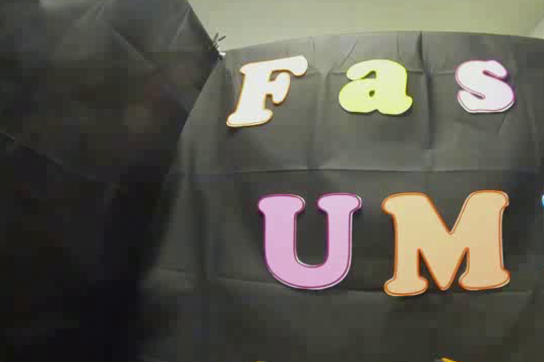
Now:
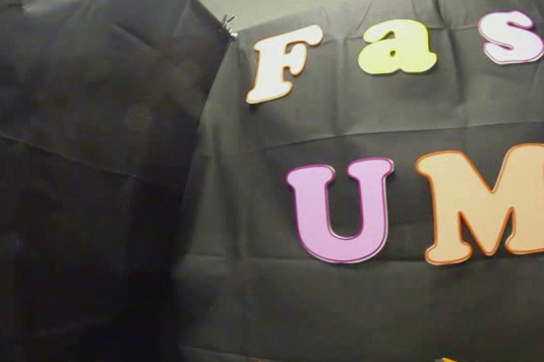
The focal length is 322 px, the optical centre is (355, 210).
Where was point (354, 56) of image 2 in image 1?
[335, 91]
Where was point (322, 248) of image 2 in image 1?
[287, 274]
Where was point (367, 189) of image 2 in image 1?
[335, 222]
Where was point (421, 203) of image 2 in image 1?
[383, 239]
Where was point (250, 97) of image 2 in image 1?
[231, 120]
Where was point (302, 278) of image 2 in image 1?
[265, 299]
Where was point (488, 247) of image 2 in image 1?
[443, 282]
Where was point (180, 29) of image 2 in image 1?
[175, 44]
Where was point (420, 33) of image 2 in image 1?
[400, 75]
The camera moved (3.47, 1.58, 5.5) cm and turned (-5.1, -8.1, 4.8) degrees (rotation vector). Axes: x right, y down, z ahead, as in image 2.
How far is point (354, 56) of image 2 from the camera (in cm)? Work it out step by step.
In image 1: (335, 91)
Lens distortion: too large to triangulate
Depth ≈ 88.0 cm
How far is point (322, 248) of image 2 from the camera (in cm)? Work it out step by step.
In image 1: (287, 274)
Lens distortion: too large to triangulate
Depth ≈ 82.0 cm
